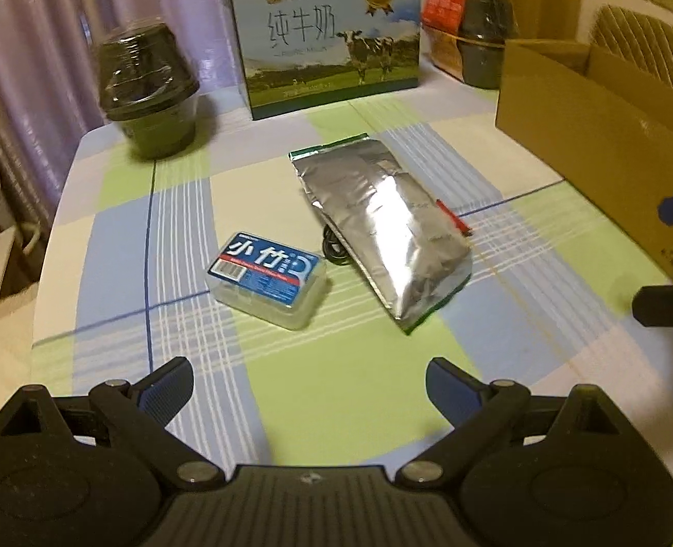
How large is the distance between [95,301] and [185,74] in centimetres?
27.8

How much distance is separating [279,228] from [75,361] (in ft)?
0.700

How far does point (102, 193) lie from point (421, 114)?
1.390ft

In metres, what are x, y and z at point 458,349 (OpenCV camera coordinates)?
(0.085, 0.053, 0.257)

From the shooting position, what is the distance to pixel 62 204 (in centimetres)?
39.2

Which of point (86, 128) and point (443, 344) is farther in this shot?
point (86, 128)

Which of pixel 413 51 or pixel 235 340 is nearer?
pixel 235 340

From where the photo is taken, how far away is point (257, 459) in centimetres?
21.2

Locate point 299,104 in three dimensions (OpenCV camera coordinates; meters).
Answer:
(-0.048, -0.233, 0.497)

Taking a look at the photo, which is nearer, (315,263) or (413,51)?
(315,263)

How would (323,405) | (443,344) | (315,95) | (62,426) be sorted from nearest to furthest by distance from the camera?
(62,426) < (323,405) < (443,344) < (315,95)

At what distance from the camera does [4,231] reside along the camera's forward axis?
891 millimetres

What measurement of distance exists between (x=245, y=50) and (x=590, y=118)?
403mm

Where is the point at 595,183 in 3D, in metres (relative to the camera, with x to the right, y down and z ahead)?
(0.281, -0.096, 0.342)

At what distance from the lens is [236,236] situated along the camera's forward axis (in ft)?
0.977

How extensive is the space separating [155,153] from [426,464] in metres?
0.478

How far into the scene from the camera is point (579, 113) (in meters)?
0.323

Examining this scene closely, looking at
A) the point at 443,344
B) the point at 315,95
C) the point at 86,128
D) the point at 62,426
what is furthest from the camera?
the point at 86,128

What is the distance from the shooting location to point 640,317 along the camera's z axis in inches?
9.87

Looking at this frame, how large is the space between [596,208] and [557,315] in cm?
17.7

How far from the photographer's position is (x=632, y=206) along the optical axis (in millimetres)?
303

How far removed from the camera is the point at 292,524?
4.9 cm

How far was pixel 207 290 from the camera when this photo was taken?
0.301 meters
